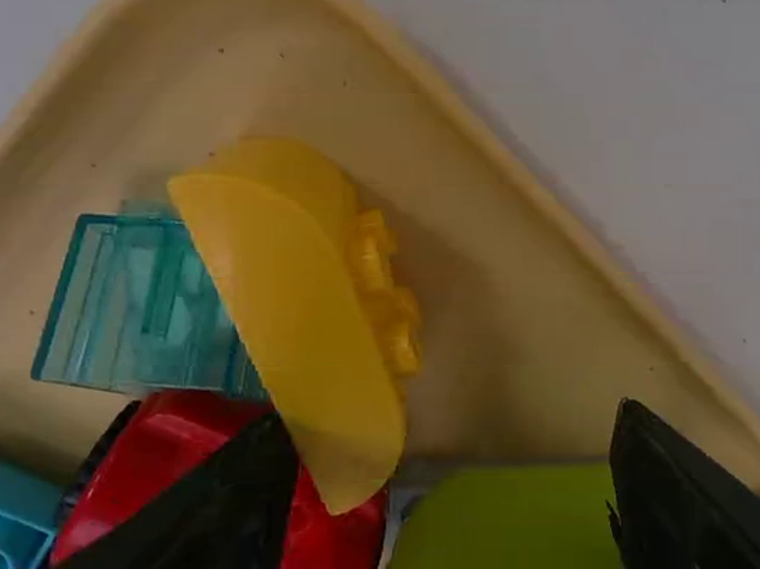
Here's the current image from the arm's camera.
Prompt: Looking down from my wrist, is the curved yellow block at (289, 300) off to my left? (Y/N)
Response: Y.

